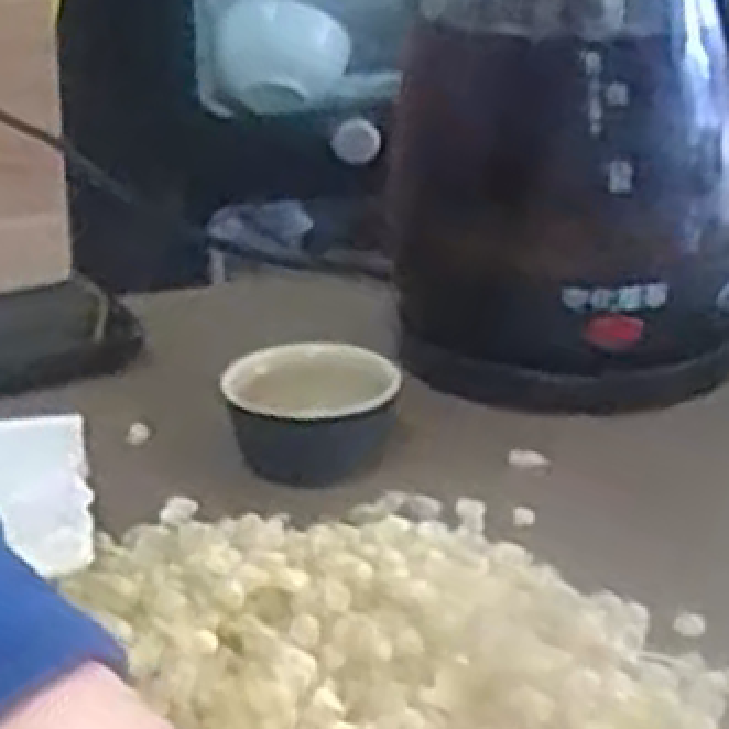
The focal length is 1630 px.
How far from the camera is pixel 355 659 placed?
1.347ft

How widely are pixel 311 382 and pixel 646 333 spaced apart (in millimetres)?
119

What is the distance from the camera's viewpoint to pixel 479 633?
41.3 centimetres

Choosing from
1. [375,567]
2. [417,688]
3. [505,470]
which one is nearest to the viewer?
[417,688]

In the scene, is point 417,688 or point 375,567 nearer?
point 417,688

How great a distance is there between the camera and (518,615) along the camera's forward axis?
1.396 ft

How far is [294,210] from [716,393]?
0.621 m

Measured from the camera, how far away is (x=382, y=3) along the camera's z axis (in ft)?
3.588

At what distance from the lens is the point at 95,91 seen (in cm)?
125.2

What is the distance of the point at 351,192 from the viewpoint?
1.193 metres

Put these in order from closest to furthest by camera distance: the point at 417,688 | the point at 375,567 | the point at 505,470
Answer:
the point at 417,688, the point at 375,567, the point at 505,470

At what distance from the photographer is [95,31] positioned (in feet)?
4.004

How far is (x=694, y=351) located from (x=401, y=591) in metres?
0.208

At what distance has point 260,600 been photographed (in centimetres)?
42.8

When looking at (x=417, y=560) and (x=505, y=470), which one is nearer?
(x=417, y=560)

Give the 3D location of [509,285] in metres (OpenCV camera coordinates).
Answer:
(0.052, -0.029, 0.597)

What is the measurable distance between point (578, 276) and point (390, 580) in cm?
18.1

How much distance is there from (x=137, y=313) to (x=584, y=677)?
0.314 m

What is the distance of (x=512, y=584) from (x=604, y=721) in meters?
0.063

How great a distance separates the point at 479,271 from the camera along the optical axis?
0.608 metres

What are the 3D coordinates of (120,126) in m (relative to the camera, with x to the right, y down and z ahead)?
(-0.191, -0.186, 1.260)

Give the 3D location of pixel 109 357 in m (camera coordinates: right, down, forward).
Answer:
(-0.101, -0.003, 0.638)
